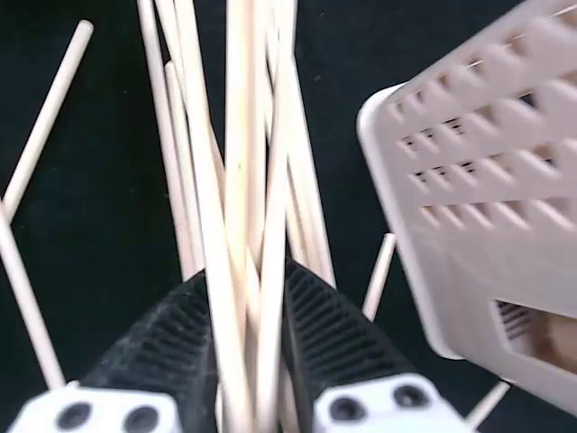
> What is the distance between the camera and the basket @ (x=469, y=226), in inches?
about 6.1 in
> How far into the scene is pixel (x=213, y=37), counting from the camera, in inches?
about 7.4 in
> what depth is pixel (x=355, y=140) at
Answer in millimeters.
about 201 mm
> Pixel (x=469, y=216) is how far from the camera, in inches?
about 6.0 in
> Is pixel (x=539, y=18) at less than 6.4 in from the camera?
yep
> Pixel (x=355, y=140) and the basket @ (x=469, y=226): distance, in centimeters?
about 7.1 cm
